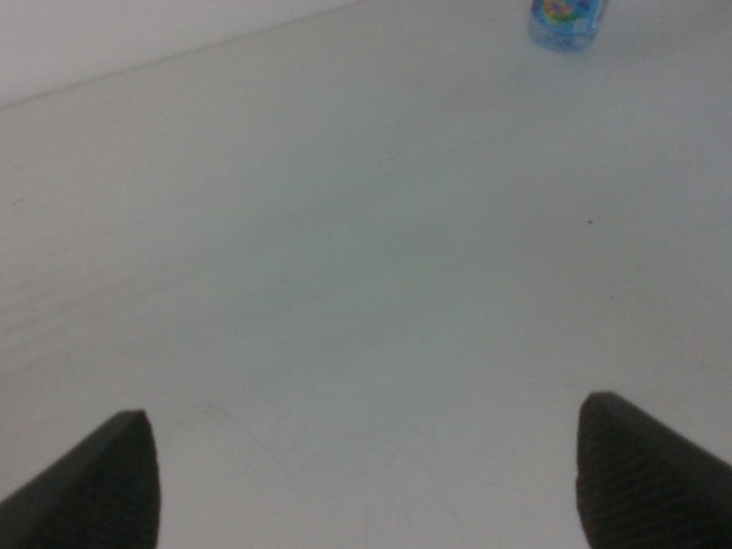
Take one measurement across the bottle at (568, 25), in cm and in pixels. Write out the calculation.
Physical span ~ 6.0 cm
Edge pixels: (529, 25), (598, 25)
Span in pixels = 598 - 529 = 69 px
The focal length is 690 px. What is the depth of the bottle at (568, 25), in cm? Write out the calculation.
Distance from the camera = focal length * physical span / span in pixels = 690 * 6.0 / 69 = 60.0 cm
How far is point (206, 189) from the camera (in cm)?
52.8
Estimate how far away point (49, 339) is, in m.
0.44
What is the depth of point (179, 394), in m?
0.41
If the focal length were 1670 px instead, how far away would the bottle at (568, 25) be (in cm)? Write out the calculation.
Distance from the camera = focal length * physical span / span in pixels = 1670 * 6.0 / 69 = 145.2 cm
